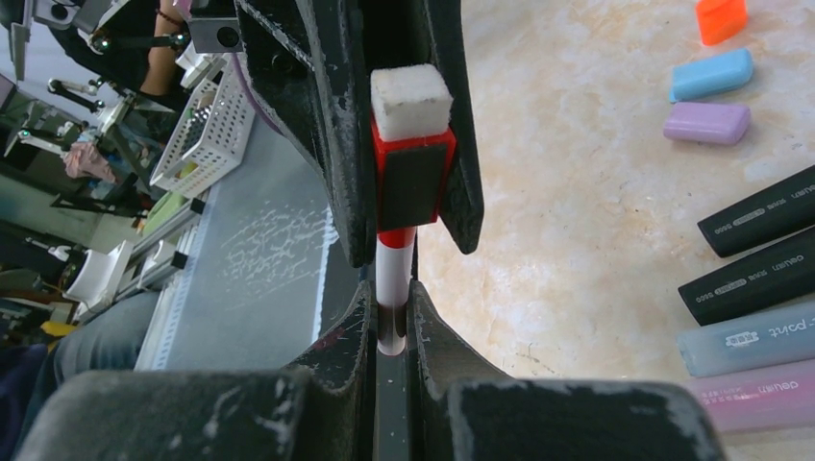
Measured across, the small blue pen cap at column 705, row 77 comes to 2.2 centimetres.
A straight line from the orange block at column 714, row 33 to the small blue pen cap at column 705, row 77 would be 4.3 centimetres long.
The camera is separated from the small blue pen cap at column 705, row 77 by 25.8 centimetres.
